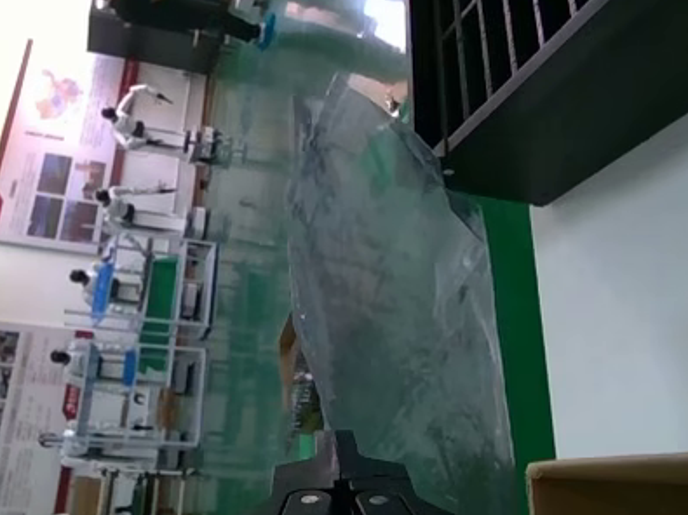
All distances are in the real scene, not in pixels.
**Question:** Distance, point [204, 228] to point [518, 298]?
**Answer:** 688.5cm

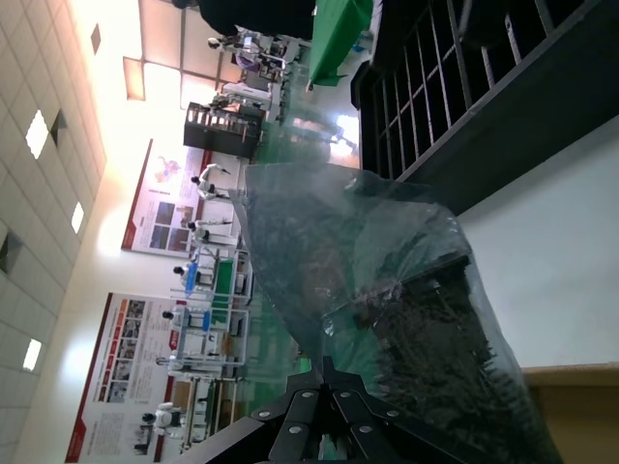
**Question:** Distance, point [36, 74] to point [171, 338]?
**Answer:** 455.4cm

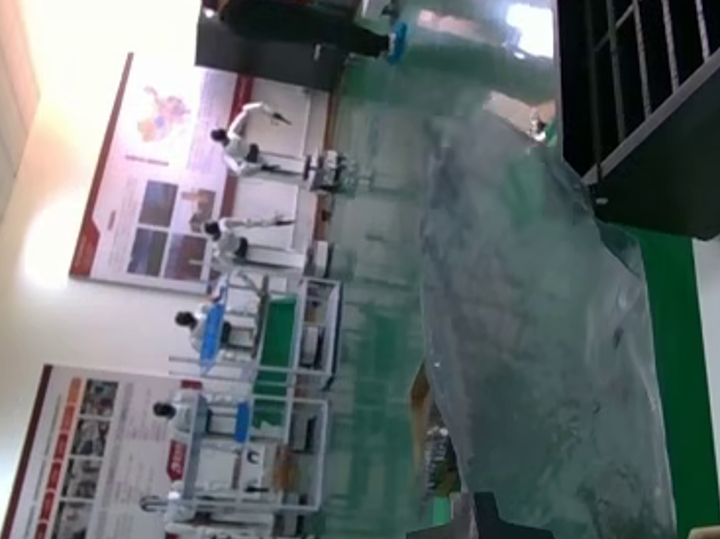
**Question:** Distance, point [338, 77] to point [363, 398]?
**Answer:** 432.9cm

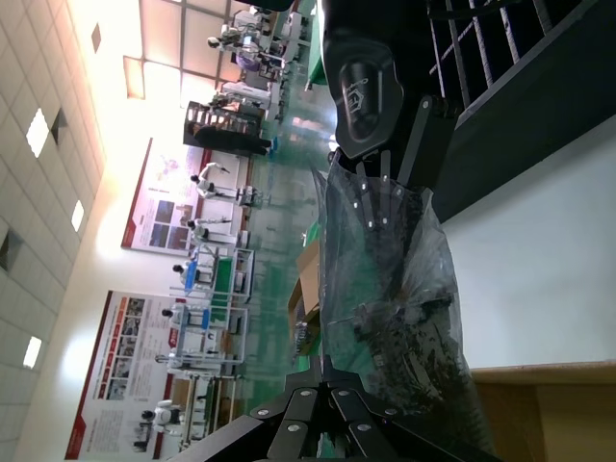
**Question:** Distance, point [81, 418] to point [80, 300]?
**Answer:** 200.5cm

